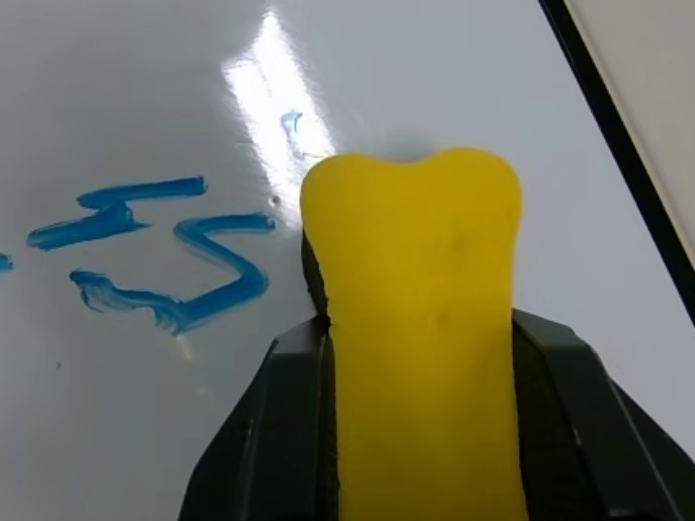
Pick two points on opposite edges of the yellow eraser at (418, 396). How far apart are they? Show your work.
Physical size ≈ 2.4 cm
Edges: (336, 400), (514, 392)
Size in the image = sqrt((514 - 336)^2 + (400 - 392)^2) = 178 px
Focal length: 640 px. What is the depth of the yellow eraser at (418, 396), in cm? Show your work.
Distance = focal length * physical size / size in the image = 640 * 2.4 / 178 = 8.6 cm
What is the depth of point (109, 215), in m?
0.105
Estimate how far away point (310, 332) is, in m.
0.093
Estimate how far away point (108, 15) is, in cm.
10.8
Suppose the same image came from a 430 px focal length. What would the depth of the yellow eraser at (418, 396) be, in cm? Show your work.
Distance = focal length * physical size / size in the image = 430 * 2.4 / 178 = 5.8 cm
